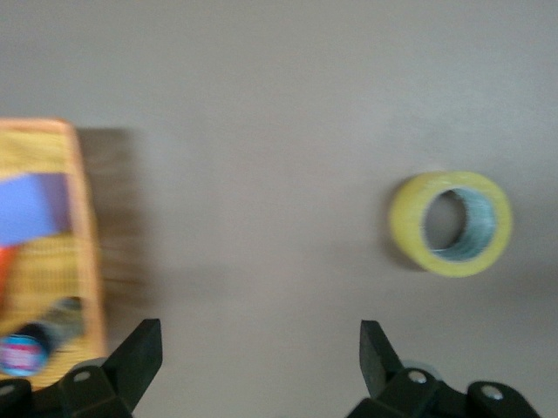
1. Which way would a fan aimed from the tape at [483, 239] at the purple block at [33, 199] push the air, right or left as seen by the camera?
Left.
2. If this photo were rotated a quarter turn clockwise, would the tape at [483, 239] end up above or below the purple block at [33, 199]?
Below.
